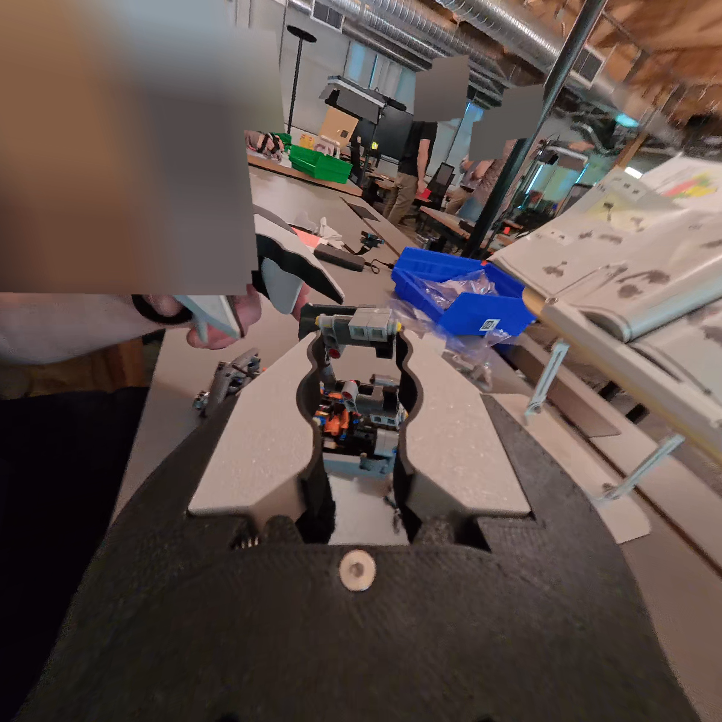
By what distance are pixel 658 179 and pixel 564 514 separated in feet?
1.98

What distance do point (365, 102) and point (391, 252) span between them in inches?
42.43

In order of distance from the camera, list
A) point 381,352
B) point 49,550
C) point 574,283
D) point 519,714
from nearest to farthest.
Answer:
point 519,714 → point 381,352 → point 49,550 → point 574,283

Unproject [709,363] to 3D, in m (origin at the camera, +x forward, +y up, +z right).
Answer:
(0.253, -0.002, 0.291)

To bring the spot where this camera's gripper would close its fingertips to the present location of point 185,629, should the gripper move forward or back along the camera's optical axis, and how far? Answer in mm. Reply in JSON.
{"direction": "back", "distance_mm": 110}

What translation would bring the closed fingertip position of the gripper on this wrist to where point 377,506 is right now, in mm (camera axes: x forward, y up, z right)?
(130, -151, 15)

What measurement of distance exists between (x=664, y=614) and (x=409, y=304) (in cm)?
53.5

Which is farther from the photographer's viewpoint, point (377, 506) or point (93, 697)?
point (377, 506)

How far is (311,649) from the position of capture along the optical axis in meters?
0.04

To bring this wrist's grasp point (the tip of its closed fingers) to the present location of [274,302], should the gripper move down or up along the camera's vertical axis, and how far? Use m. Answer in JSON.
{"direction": "up", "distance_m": 0.032}

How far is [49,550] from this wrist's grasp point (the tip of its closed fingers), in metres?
0.34

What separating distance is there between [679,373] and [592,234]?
0.24 meters

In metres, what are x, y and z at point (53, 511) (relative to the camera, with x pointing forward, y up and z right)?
(0.285, -0.142, -0.289)

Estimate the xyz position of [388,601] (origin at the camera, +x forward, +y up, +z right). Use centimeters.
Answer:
(4.6, -3.7, 0.4)

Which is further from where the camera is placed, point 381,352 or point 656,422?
point 656,422

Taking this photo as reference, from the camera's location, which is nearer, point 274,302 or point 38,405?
point 274,302

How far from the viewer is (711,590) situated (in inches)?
12.56

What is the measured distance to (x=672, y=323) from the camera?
287mm

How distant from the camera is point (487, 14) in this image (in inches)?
145.21

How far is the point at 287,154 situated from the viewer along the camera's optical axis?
1.90 m

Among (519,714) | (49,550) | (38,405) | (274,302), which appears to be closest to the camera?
(519,714)

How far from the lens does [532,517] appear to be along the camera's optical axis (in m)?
0.06

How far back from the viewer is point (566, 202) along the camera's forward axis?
2.687 feet

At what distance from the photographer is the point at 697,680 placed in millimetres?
245

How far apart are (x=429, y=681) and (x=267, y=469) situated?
0.05m

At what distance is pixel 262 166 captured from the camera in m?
1.55
